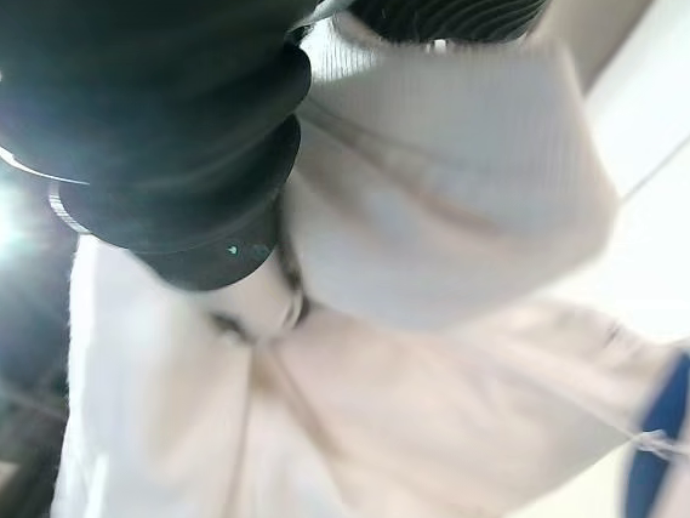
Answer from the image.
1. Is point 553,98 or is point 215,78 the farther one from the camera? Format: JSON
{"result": "point 553,98"}
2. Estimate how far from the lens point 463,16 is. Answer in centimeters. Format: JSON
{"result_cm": 8.1}
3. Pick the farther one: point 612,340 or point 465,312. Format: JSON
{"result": "point 612,340"}
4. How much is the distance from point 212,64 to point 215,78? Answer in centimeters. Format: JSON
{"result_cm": 0.2}
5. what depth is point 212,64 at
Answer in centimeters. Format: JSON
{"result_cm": 4.8}
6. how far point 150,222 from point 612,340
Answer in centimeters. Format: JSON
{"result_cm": 22.2}
